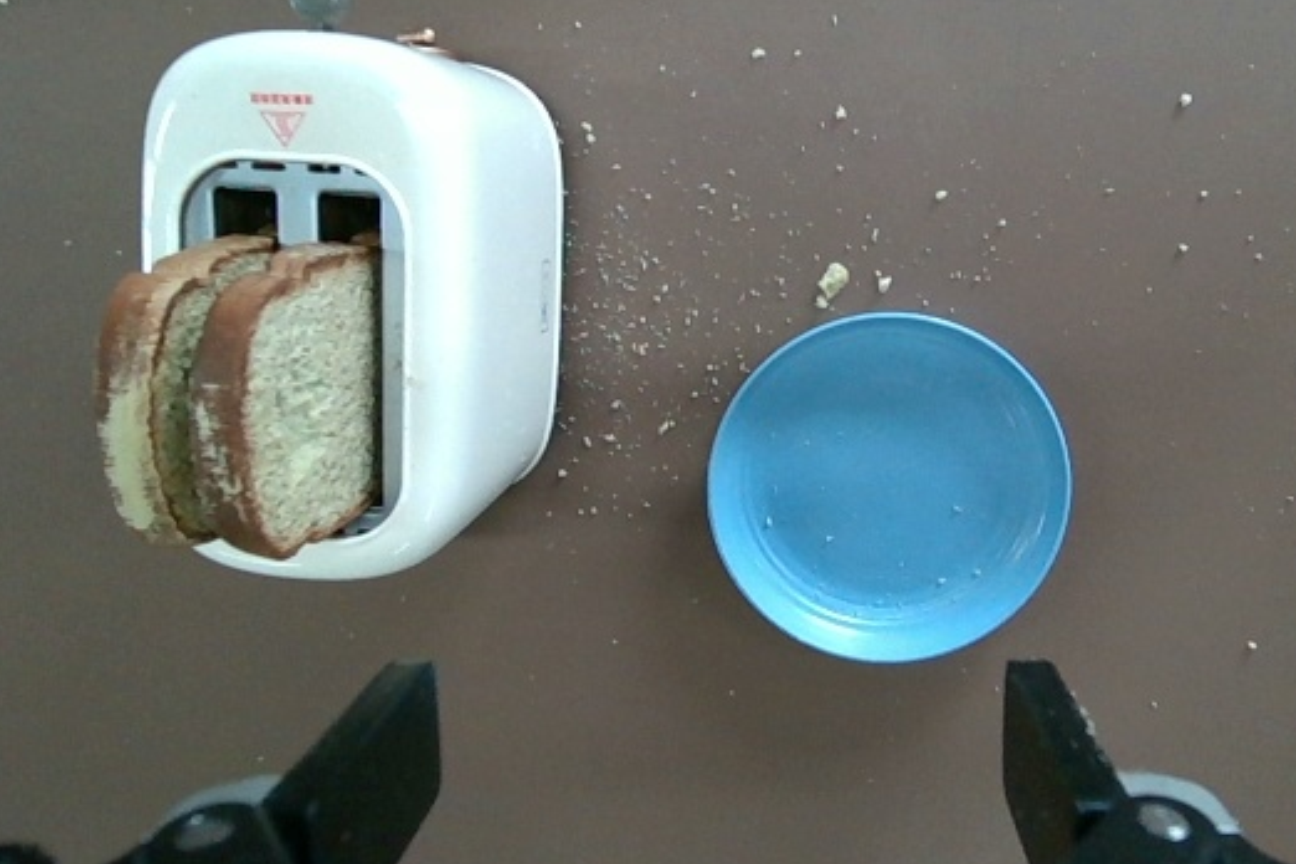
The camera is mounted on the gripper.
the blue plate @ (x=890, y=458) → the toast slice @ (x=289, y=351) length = 32 centimeters
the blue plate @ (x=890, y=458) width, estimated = 20 centimeters
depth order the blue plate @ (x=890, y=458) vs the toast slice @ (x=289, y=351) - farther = the blue plate
